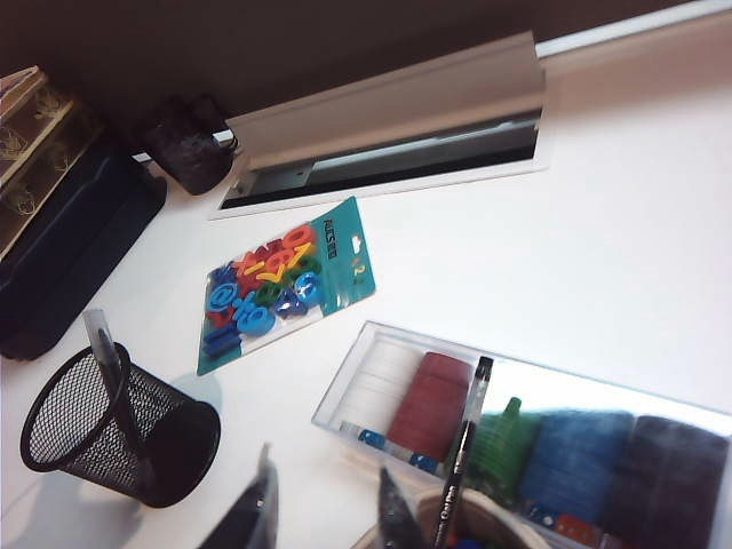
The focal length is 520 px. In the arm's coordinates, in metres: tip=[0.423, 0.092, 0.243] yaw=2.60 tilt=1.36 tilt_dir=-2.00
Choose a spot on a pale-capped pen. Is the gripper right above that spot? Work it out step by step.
Pale-capped pen: at (106, 360)
Spot straight below the gripper: below the picture
Error right in the picture ~ -0.244 m
Error up in the picture ~ 0.159 m
Picture right, in the arm's axes = (cos(yaw), sin(yaw)) = (cos(2.60), sin(2.60)) = (-0.857, 0.516)
Picture up, in the arm's axes = (-sin(yaw), cos(yaw)) = (-0.516, -0.857)
Move = error right * picture right + error up * picture up = -0.244 * (-0.857, 0.516) + 0.159 * (-0.516, -0.857) = (0.127, -0.262) m
Goal = tip + move = (0.423, 0.092) + (0.127, -0.262) = (0.550, -0.170) m
Distance to move = sqrt(0.127**2 + (-0.262)**2) = 0.291 m
Lined up (within 0.02 m)? 0.291 >= 0.02, so no
